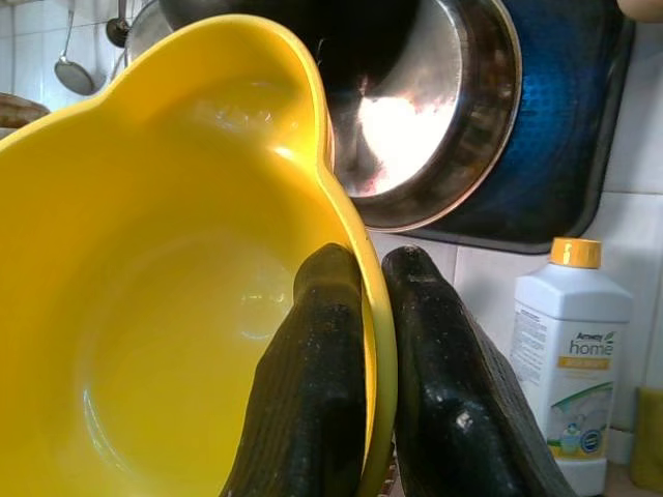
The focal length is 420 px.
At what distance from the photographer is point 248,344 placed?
132 millimetres

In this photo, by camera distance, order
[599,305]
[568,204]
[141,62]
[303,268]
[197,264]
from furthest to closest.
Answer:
[568,204] → [599,305] → [197,264] → [141,62] → [303,268]

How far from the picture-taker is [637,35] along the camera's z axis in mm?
413

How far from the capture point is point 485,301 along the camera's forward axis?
474 mm

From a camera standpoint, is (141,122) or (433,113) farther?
(433,113)

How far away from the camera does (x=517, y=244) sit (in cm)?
43.2

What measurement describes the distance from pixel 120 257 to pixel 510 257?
0.421m

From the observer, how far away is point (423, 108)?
0.395 metres

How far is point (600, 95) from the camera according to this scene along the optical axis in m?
0.383

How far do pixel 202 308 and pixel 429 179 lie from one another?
312 millimetres

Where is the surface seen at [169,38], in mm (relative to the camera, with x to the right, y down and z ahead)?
(-43, -54, 110)

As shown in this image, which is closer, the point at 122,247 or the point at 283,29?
the point at 283,29

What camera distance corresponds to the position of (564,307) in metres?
0.353

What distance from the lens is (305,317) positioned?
65 mm

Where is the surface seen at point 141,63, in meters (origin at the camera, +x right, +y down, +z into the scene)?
(-0.053, -0.050, 0.117)

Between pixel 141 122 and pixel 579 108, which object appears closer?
pixel 141 122

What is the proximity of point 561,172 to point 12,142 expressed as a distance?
0.421 m

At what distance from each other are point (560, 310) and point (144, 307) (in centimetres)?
33.9

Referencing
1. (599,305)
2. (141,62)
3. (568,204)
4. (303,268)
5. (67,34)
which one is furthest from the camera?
(67,34)

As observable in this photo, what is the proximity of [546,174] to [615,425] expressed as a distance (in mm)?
261

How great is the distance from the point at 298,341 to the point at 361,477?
0.073ft

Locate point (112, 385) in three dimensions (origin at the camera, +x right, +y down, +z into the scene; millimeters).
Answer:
(-74, 49, 140)

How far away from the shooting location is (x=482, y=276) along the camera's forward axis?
0.475 metres
